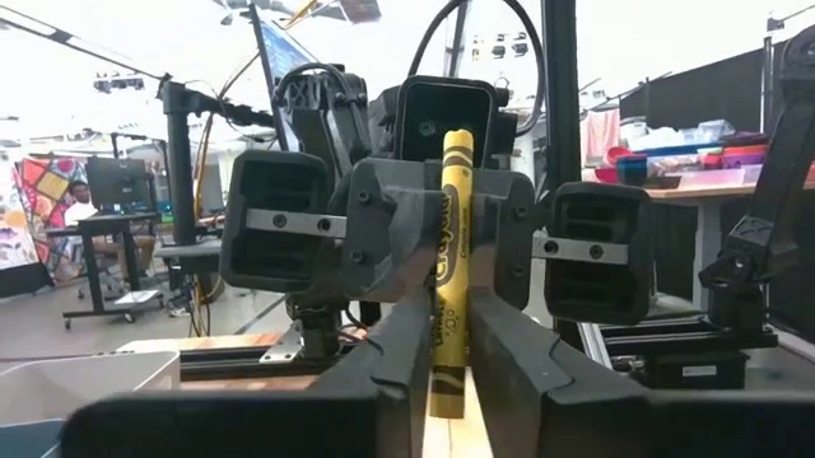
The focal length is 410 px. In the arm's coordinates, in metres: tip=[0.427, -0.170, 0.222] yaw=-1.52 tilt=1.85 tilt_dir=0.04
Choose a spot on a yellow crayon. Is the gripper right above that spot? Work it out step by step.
Yellow crayon: at (448, 272)
Going straight down, the gripper lands at: (449, 304)
Gap right in the picture ≈ 0.000 m
Gap up in the picture ≈ -0.009 m, ignoring height (the point only appears above the landing spot because of the viewpoint)
Picture right, in the arm's axes = (cos(yaw), sin(yaw)) = (cos(-1.52), sin(-1.52)) = (0.051, -0.999)
Picture up, in the arm's axes = (-sin(yaw), cos(yaw)) = (0.999, 0.051)
Move = gap right * picture right + gap up * picture up = 0.000 * (0.051, -0.999) + (-0.009) * (0.999, 0.051) = (-0.009, 0.000) m
Target = tip + move = (0.427, -0.170) + (-0.009, 0.000) = (0.418, -0.170) m
Distance to move = sqrt((-0.009)^2 + 0.000^2) = 0.009 m
Lined up (within 0.02 m)? 0.009 < 0.02, so yes
